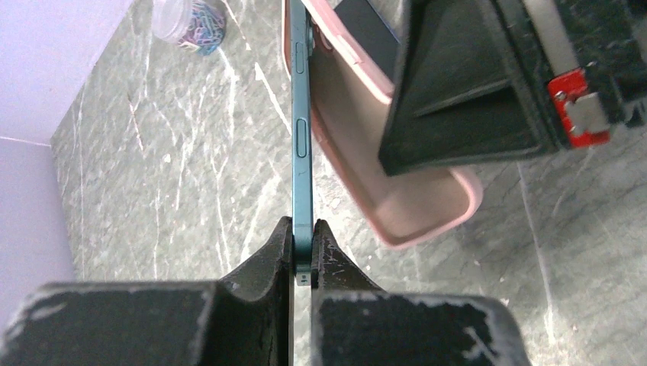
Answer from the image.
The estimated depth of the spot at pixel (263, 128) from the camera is 33.5 cm.
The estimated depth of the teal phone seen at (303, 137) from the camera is 13.2 cm.
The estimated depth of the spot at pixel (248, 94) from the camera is 35.0 cm.
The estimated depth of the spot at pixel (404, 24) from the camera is 11.1 cm.
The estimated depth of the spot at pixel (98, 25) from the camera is 51.4 cm.
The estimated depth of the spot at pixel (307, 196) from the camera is 12.3 cm.
